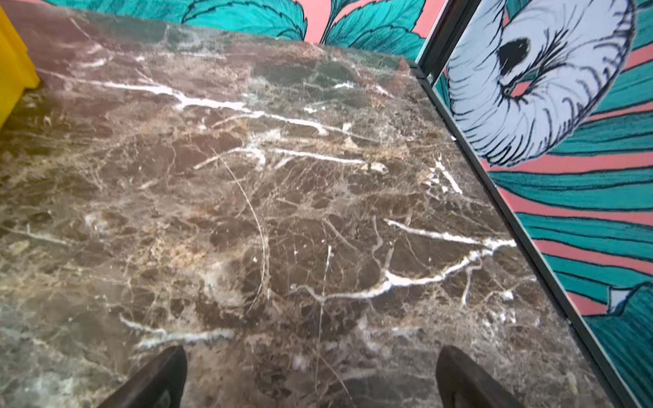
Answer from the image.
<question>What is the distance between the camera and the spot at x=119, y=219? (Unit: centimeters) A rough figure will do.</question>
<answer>Estimated at 16 centimeters.</answer>
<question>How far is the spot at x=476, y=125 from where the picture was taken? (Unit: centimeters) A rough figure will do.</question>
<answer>38 centimeters, roughly.</answer>
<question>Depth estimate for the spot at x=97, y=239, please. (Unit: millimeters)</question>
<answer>Its depth is about 146 millimeters.</answer>
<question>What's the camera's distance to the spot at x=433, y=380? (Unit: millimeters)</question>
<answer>That's 148 millimeters.</answer>
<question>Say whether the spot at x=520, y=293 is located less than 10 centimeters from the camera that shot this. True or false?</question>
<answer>false</answer>
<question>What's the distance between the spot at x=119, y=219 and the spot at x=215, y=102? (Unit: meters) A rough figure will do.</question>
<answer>Roughly 0.13 meters in a straight line.</answer>
